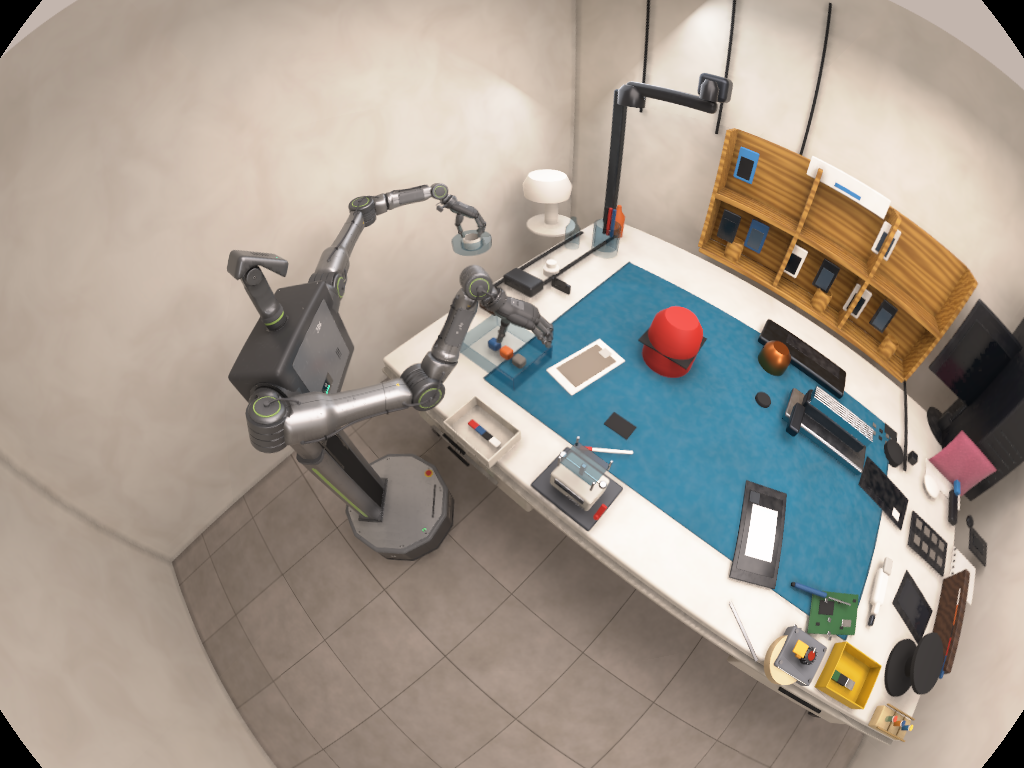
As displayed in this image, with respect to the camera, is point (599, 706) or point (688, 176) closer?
point (599, 706)

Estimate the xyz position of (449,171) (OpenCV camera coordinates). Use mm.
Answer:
(-398, -1354, 2039)

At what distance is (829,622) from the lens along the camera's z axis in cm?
81.5

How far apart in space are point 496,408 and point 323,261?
90.4 cm

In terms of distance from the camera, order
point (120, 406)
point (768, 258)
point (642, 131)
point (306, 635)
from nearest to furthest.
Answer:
point (120, 406) → point (306, 635) → point (768, 258) → point (642, 131)

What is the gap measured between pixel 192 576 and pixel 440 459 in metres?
2.117

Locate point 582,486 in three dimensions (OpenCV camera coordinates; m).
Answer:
(0.242, 0.351, 1.205)

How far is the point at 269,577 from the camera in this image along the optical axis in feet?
5.620

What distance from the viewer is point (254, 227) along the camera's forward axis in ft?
4.436

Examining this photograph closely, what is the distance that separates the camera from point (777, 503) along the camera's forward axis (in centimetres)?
116.8

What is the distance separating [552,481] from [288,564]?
1.784 metres

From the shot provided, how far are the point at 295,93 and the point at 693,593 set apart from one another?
2632 mm

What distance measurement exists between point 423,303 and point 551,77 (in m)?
2.019

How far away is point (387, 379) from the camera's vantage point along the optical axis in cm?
265.8

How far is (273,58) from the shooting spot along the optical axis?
2.935 ft

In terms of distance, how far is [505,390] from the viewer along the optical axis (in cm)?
159.9

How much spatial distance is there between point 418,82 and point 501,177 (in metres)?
1.007

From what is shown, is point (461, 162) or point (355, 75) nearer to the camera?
point (355, 75)

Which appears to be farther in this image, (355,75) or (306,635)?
(306,635)

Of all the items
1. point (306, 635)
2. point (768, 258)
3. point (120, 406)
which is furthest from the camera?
point (768, 258)

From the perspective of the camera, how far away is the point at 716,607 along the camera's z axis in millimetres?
978

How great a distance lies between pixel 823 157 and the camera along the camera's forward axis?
4.504 feet

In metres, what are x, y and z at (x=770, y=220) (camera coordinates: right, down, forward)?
(1.602, -1.013, 1.713)
